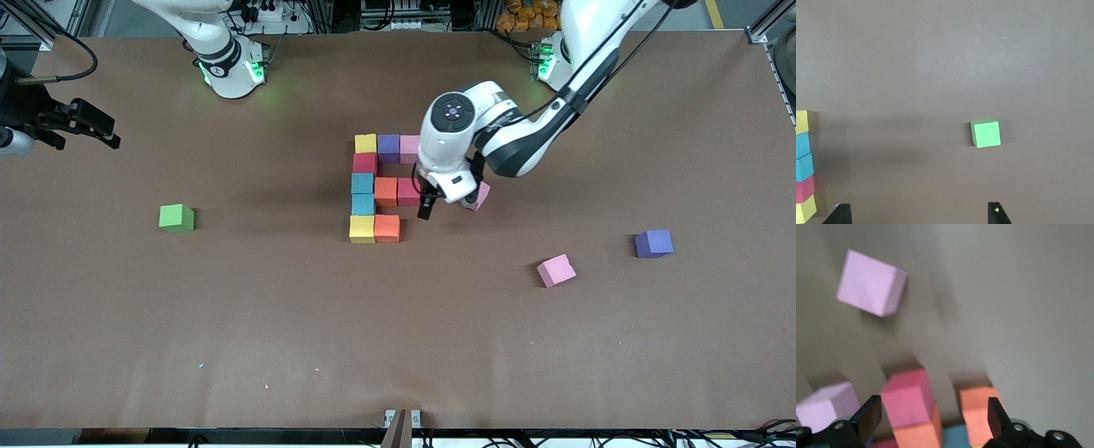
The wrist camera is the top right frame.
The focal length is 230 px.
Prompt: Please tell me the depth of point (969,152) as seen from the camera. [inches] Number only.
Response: 24.9

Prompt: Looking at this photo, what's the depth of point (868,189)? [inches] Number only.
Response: 25.5

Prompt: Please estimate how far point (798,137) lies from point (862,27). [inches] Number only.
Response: 13.0

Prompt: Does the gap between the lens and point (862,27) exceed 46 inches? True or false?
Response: False.

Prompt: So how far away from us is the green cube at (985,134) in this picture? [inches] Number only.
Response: 22.4

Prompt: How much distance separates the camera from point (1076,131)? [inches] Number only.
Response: 24.6

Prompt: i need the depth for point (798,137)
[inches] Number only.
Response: 22.9

